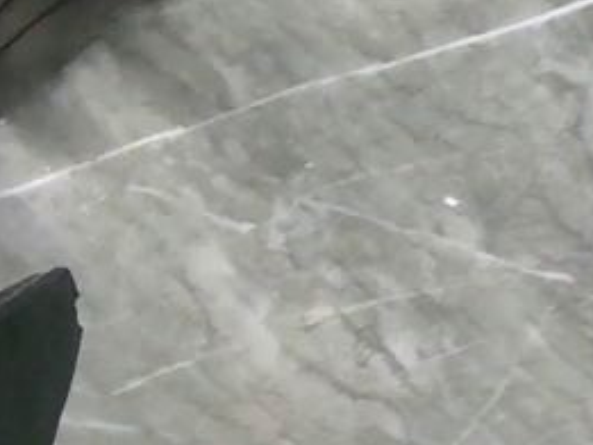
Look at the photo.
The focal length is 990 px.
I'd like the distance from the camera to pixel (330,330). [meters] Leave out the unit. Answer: 0.331
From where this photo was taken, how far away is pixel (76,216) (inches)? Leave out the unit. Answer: 13.7
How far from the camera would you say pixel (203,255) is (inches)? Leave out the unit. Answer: 13.4
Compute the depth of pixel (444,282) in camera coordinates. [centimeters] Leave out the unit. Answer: 32.3
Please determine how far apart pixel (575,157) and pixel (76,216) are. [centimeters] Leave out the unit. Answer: 17.0
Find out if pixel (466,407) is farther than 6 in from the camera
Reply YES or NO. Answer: YES.
